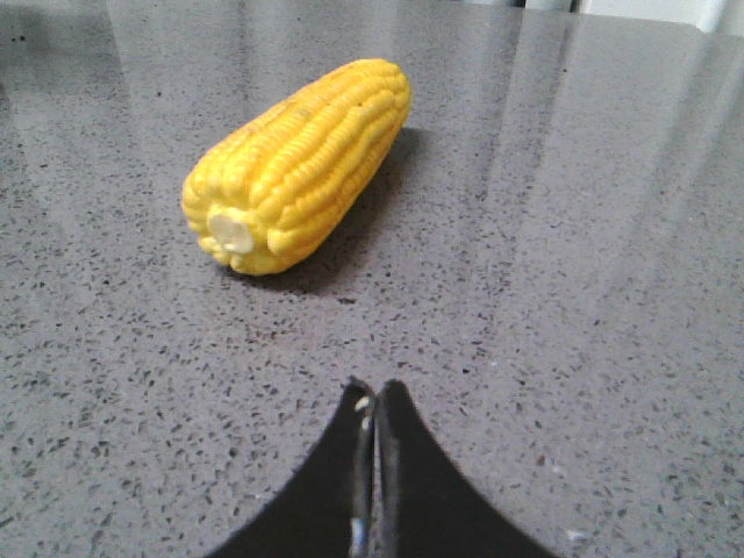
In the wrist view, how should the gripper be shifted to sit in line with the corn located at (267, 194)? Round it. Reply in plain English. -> Move the gripper 3 cm to the left and 3 cm up.
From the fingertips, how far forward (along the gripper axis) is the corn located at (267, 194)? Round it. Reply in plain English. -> Something like 8 cm.
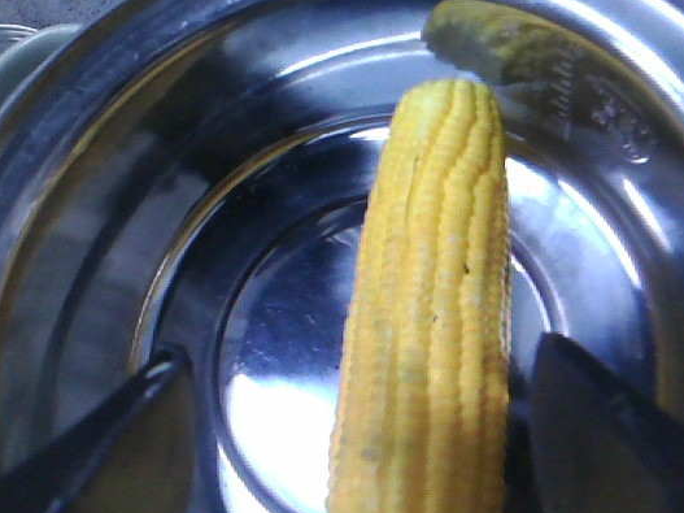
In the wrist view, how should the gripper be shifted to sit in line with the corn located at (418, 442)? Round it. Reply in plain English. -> Move the gripper 1 cm to the right and 3 cm down.
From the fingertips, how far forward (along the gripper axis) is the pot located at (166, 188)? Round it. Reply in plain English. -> Something like 12 cm.
